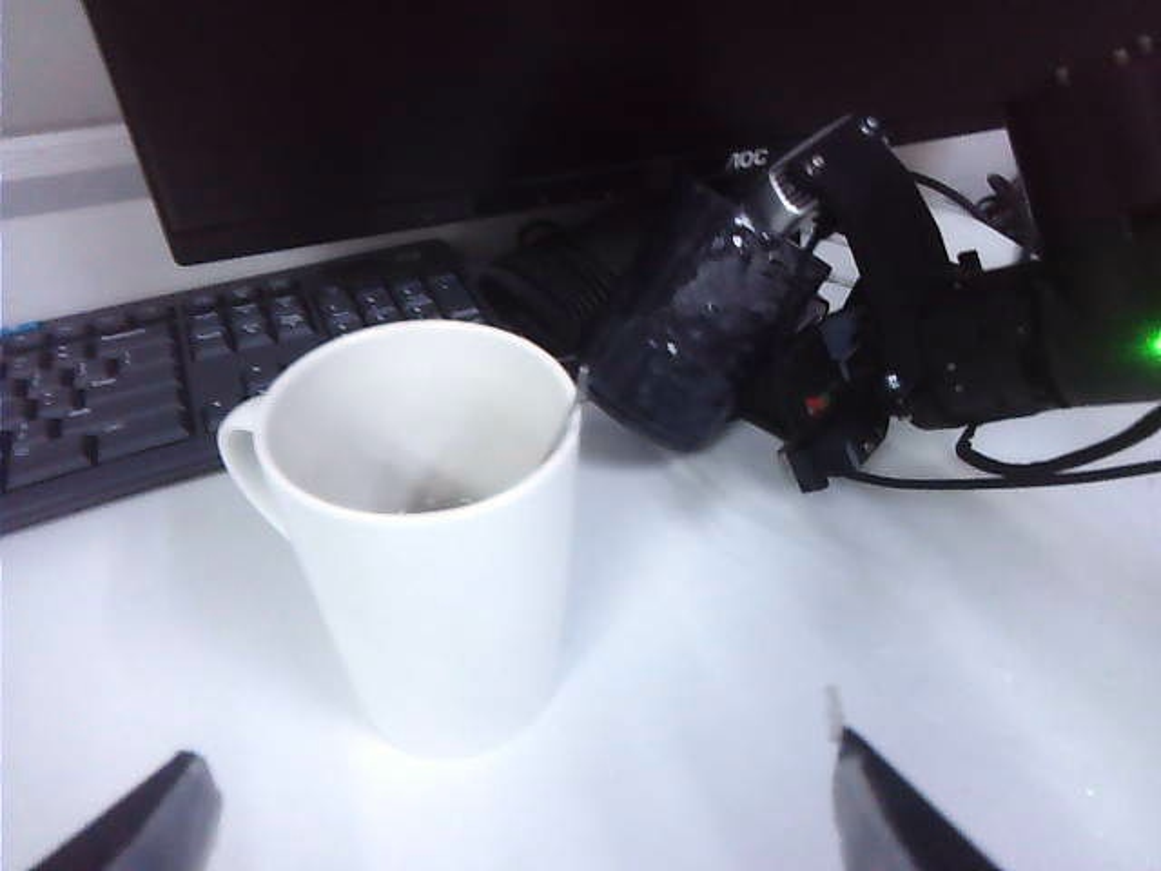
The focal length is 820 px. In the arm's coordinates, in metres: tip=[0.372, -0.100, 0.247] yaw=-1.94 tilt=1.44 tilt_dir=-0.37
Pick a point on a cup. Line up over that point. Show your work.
Cup: at (436, 547)
Where the gripper would land: below the image
Offset right in the image ≈ -0.029 m
Offset up in the image ≈ 0.086 m
Image right, in the arm's axes = (cos(yaw), sin(yaw)) = (cos(-1.94), sin(-1.94)) = (-0.361, -0.933)
Image up, in the arm's axes = (-sin(yaw), cos(yaw)) = (0.933, -0.361)
Move = offset right × image right + offset up × image up = -0.029 × (-0.361, -0.933) + 0.086 × (0.933, -0.361) = (0.091, -0.004) m
New position = tip + move = (0.372, -0.100) + (0.091, -0.004) = (0.463, -0.104) m
Distance to move = √(0.091² + (-0.004)²) = 0.091 m
Lined up before moving (within 0.02 m)? 0.091 ≥ 0.02, so no
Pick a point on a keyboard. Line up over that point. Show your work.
Keyboard: at (164, 372)
Where the gripper would land: below the image
Offset right in the image ≈ -0.195 m
Offset up in the image ≈ 0.272 m
Image right, in the arm's axes = (cos(yaw), sin(yaw)) = (cos(-1.94), sin(-1.94)) = (-0.361, -0.933)
Image up, in the arm's axes = (-sin(yaw), cos(yaw)) = (0.933, -0.361)
Move = offset right × image right + offset up × image up = -0.195 × (-0.361, -0.933) + 0.272 × (0.933, -0.361) = (0.324, 0.084) m
New position = tip + move = (0.372, -0.100) + (0.324, 0.084) = (0.696, -0.016) m
Distance to move = √(0.324² + 0.084²) = 0.335 m
Lined up before moving (within 0.02 m)? 0.335 ≥ 0.02, so no
